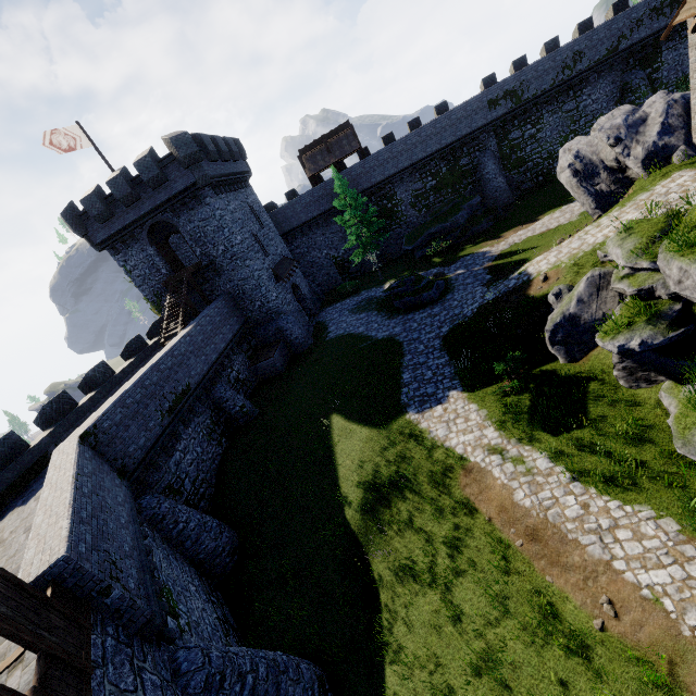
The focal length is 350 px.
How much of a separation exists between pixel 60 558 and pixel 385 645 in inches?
367

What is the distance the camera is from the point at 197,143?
80.5 feet

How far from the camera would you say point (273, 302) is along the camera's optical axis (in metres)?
28.2

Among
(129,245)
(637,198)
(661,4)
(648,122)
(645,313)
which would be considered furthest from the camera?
(661,4)

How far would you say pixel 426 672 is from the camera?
378 inches

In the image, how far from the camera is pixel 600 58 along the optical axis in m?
30.3

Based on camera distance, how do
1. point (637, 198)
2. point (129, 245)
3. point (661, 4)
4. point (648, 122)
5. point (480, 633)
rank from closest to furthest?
1. point (480, 633)
2. point (637, 198)
3. point (648, 122)
4. point (129, 245)
5. point (661, 4)

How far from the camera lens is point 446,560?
11094 mm

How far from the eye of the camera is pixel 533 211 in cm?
3006

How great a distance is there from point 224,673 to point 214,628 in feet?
14.3

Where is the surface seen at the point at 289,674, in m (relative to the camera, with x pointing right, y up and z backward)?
(-1.60, -8.97, -9.55)

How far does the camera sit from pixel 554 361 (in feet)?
46.2

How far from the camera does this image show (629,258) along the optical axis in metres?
11.0

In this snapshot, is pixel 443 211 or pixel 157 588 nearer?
pixel 157 588

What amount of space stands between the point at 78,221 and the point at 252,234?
12.2 m

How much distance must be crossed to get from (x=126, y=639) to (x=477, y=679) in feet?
27.4

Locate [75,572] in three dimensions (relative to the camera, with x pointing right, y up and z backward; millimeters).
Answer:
(-5471, -4510, -6988)

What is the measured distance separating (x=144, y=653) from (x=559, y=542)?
10225 millimetres

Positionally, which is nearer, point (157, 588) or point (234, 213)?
point (157, 588)

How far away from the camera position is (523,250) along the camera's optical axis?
24.5m

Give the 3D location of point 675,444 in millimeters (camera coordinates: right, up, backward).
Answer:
(8649, -2539, -9180)

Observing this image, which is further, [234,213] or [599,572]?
[234,213]

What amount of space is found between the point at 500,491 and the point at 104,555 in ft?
35.9
